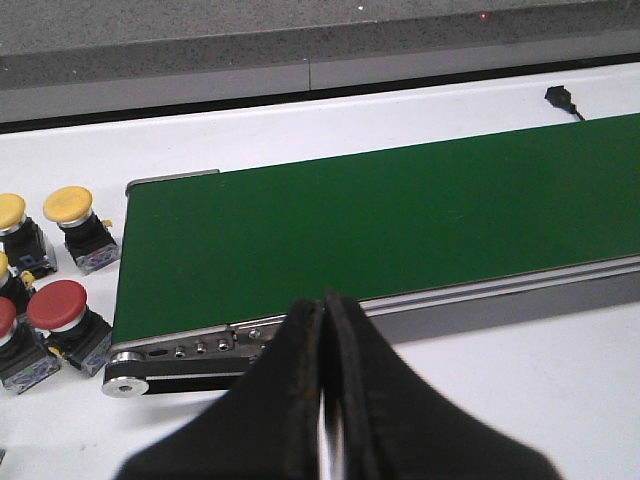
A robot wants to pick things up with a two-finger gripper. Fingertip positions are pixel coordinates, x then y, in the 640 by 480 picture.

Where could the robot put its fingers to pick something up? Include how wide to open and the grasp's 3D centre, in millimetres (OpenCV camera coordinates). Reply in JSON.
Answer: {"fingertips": [[45, 243], [115, 210]], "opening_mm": 60, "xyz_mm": [-204, 6, 424]}

